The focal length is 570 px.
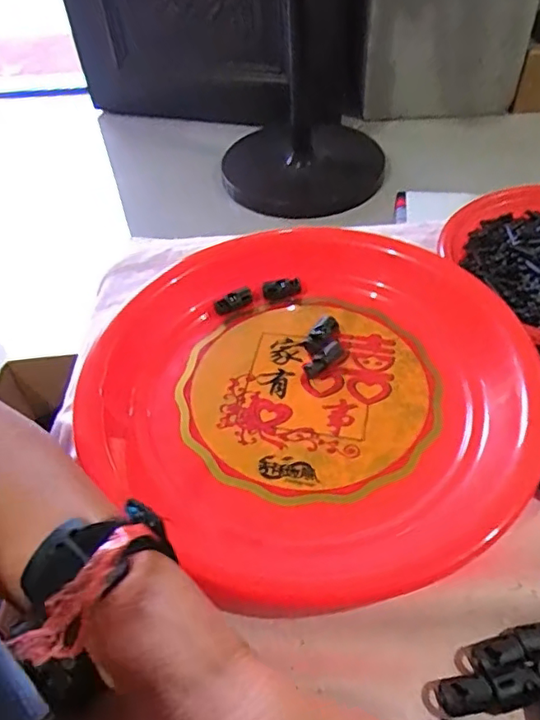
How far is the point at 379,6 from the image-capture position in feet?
4.320

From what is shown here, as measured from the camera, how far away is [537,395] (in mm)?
309

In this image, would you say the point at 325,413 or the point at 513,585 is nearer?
the point at 513,585

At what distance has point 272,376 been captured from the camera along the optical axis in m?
0.355

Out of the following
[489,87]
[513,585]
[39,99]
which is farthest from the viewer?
[39,99]

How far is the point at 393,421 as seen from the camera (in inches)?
12.97

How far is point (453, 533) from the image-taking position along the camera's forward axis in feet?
0.884

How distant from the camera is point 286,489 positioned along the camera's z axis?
1.009ft

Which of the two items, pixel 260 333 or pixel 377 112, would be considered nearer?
pixel 260 333

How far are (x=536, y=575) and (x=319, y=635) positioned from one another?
105mm

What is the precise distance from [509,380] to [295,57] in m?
1.065

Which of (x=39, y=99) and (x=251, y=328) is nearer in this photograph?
(x=251, y=328)

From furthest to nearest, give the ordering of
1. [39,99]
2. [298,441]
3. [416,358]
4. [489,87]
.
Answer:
1. [39,99]
2. [489,87]
3. [416,358]
4. [298,441]

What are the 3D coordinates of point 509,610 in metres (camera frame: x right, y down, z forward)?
(0.108, 0.113, 0.257)

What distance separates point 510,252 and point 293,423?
0.202 metres

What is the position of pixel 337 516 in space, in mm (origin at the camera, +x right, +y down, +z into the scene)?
(35, 81, 296)

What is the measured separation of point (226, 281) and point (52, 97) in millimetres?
1685

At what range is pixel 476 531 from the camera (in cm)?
26.5

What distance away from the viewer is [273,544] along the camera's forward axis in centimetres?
28.7

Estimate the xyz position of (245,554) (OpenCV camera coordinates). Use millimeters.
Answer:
(-12, 97, 285)

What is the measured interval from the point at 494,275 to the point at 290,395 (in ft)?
0.551

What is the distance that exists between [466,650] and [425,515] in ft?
0.204

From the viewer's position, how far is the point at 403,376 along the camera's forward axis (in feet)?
1.147
